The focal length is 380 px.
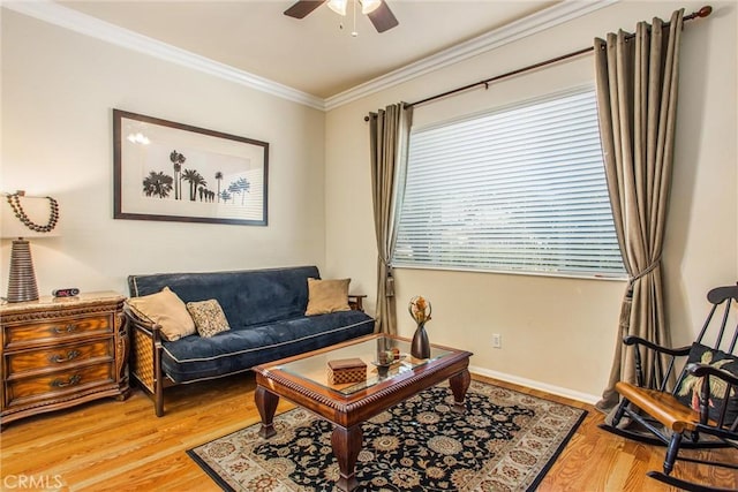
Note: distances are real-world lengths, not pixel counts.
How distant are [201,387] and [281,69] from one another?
3.07 metres

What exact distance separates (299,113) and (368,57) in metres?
1.23

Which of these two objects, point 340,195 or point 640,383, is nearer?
point 640,383

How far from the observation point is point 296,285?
4000mm

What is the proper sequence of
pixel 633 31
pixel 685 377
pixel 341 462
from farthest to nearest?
pixel 633 31 → pixel 685 377 → pixel 341 462

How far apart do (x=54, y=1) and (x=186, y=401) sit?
3050 millimetres

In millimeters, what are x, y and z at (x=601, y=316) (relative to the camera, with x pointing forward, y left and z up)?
(2703, -1664, -504)

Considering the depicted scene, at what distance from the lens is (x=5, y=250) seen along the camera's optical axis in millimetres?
2650

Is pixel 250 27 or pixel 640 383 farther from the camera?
pixel 250 27

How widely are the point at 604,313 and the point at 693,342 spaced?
51cm

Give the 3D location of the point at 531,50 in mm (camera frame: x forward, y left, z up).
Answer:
(3025, -1299, 1571)

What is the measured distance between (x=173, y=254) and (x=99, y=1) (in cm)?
199

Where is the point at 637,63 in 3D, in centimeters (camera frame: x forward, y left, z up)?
(241, -171, 116)

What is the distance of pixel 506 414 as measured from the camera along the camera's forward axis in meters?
2.54

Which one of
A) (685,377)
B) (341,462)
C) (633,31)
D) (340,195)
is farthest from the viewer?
(340,195)

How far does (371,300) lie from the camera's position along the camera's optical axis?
168 inches

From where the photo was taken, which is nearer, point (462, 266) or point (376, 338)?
point (376, 338)

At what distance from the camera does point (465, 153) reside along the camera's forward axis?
3.48 m

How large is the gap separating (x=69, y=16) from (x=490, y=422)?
4.19 m

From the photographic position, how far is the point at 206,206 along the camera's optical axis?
3662 millimetres

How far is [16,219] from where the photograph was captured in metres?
2.43

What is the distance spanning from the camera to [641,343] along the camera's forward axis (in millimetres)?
2205

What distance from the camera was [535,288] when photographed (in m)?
3.02
